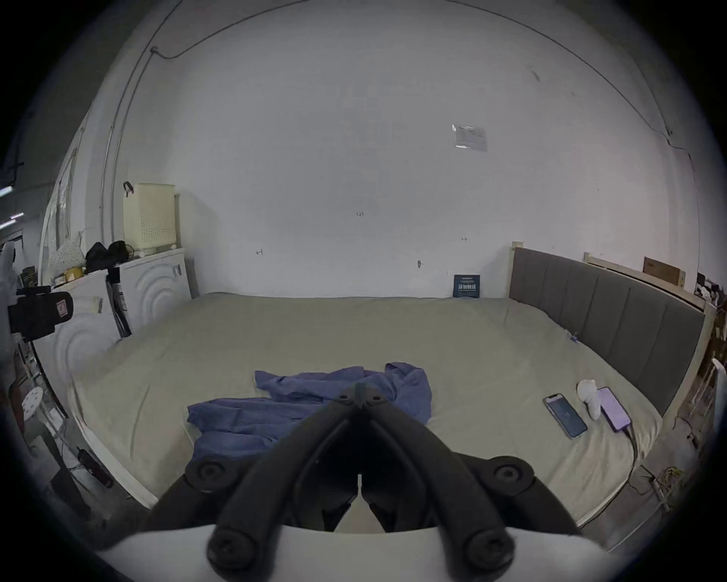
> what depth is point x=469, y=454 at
29.5 cm
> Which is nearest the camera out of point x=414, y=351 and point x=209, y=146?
point x=414, y=351
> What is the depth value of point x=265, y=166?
108.5 cm
